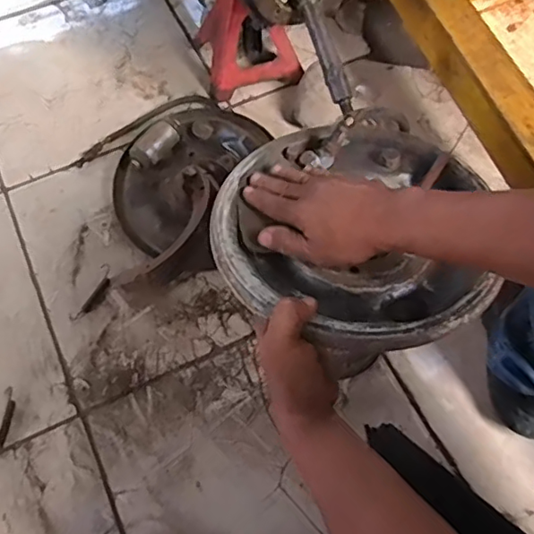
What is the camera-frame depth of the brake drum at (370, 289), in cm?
54.1
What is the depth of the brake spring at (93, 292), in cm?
86.1
